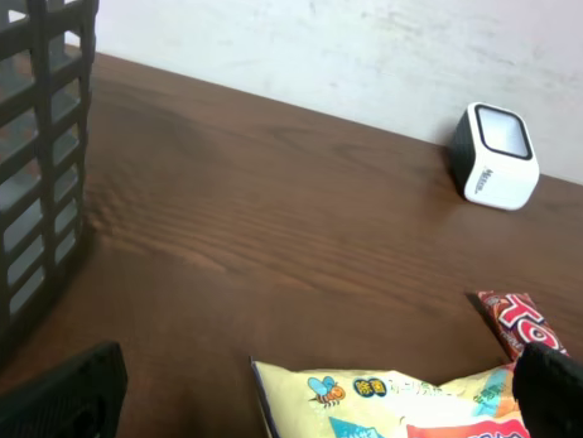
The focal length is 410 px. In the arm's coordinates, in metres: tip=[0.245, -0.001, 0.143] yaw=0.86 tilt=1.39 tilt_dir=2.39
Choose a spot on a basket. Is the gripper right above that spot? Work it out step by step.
Basket: at (1, 43)
Going straight down, the gripper lands: below the picture
Offset right in the picture: about -0.108 m
Offset up in the picture: about 0.077 m
Picture right, in the arm's axes = (cos(yaw), sin(yaw)) = (cos(0.86), sin(0.86)) = (0.652, 0.758)
Picture up, in the arm's axes = (-sin(yaw), cos(yaw)) = (-0.758, 0.652)
Move = offset right * picture right + offset up * picture up = -0.108 * (0.652, 0.758) + 0.077 * (-0.758, 0.652) = (-0.129, -0.032) m
Target = tip + move = (0.245, -0.001) + (-0.129, -0.032) = (0.116, -0.033) m
Length of the move = sqrt((-0.129)^2 + (-0.032)^2) = 0.133 m
Lined up (within 0.02 m)? 0.133 >= 0.02, so no
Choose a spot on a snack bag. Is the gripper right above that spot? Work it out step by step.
Snack bag: at (520, 326)
Going straight down, the gripper lands: below the picture
Offset right in the picture: about 0.204 m
Offset up in the picture: about 0.154 m
Picture right, in the arm's axes = (cos(yaw), sin(yaw)) = (cos(0.86), sin(0.86)) = (0.652, 0.758)
Picture up, in the arm's axes = (-sin(yaw), cos(yaw)) = (-0.758, 0.652)
Move = offset right * picture right + offset up * picture up = 0.204 * (0.652, 0.758) + 0.154 * (-0.758, 0.652) = (0.016, 0.255) m
Target = tip + move = (0.245, -0.001) + (0.016, 0.255) = (0.261, 0.254) m
Length of the move = sqrt(0.016^2 + 0.255^2) = 0.256 m
Lined up (within 0.02 m)? 0.256 >= 0.02, so no
